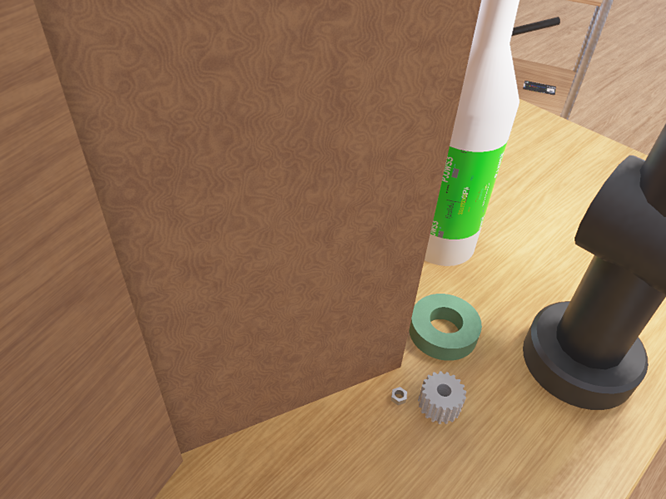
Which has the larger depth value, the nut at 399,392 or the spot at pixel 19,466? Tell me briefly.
The nut at 399,392.
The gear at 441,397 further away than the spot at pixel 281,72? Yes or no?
Yes
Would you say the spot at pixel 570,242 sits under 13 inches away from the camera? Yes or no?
No
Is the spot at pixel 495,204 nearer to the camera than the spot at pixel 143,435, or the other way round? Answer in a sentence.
The spot at pixel 143,435 is closer.
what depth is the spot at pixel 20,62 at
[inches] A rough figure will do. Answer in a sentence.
The spot at pixel 20,62 sits about 8 inches away.
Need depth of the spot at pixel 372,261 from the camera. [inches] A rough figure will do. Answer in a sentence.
The spot at pixel 372,261 sits about 15 inches away.
